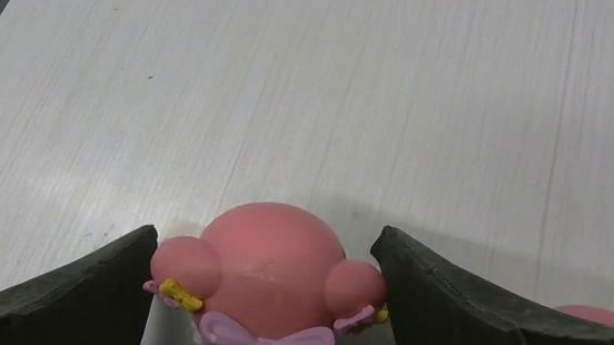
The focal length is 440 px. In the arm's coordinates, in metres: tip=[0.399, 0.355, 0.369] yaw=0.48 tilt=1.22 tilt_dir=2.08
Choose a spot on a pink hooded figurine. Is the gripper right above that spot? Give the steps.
Pink hooded figurine: pixel (268, 283)
Spot straight below the gripper: (267, 238)
Gap right in the picture ≈ 0.006 m
Gap up in the picture ≈ -0.020 m
Picture right, in the arm's axes = (cos(yaw), sin(yaw)) = (cos(0.48), sin(0.48)) = (0.887, 0.462)
Picture up, in the arm's axes = (-sin(yaw), cos(yaw)) = (-0.462, 0.887)
Move = gap right × picture right + gap up × picture up = 0.006 × (0.887, 0.462) + (-0.020) × (-0.462, 0.887) = (0.015, -0.015) m
Goal = tip + move = (0.399, 0.355) + (0.015, -0.015) = (0.414, 0.340) m
Length of the move = √(0.015² + (-0.015)²) = 0.021 m
Lined up (within 0.02 m)? 0.021 ≥ 0.02, so no
